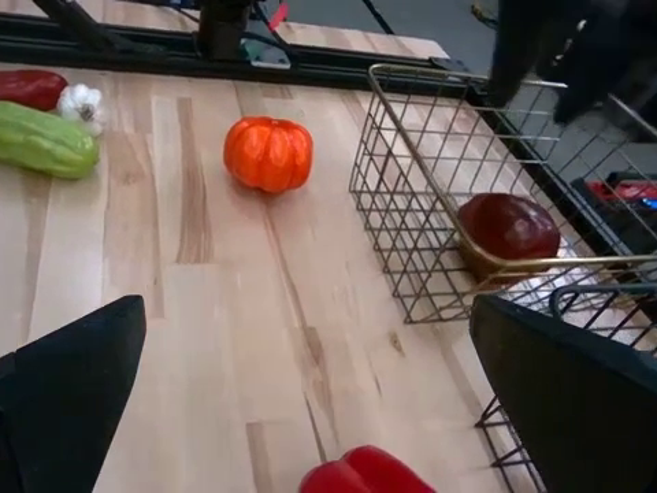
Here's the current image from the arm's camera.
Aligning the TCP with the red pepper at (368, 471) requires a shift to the right.
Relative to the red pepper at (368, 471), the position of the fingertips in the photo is higher.
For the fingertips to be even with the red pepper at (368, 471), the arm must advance 3.0 in.
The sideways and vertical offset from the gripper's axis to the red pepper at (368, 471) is 1.4 in right and 5.3 in down.
